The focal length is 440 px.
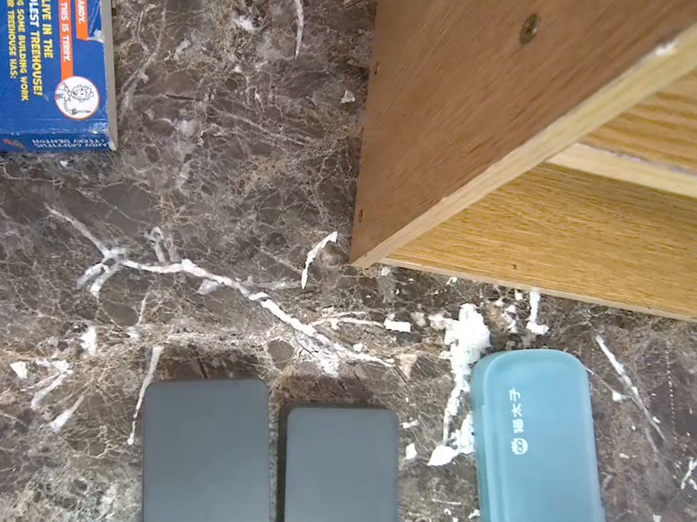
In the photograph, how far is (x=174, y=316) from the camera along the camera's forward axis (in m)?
0.254

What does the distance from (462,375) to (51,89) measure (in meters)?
0.299

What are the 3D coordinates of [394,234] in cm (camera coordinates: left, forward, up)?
(-2.2, 22.8, 1.2)

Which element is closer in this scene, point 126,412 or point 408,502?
point 126,412

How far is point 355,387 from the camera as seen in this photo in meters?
0.279

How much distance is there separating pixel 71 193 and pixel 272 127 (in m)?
0.132

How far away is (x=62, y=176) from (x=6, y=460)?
157 mm

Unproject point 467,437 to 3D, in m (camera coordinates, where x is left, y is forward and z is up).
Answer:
(-0.077, 0.293, -0.111)

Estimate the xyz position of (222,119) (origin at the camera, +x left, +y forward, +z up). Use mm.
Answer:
(84, 286, 86)

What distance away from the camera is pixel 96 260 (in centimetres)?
24.6

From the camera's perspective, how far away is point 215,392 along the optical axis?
0.227m

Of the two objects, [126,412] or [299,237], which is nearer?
[126,412]

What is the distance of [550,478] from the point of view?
0.283 m

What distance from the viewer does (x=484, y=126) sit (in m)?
0.163

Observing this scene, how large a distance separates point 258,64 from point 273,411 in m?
0.214

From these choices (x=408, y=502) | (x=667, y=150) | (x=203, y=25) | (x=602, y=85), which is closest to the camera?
(x=602, y=85)

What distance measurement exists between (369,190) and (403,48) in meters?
0.074

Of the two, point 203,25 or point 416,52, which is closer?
point 416,52

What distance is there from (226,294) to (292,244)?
0.173 feet

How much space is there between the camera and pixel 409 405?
0.940 feet

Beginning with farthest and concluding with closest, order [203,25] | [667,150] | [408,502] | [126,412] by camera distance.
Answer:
1. [203,25]
2. [408,502]
3. [126,412]
4. [667,150]

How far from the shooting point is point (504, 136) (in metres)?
0.149

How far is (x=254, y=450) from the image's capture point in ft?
0.747
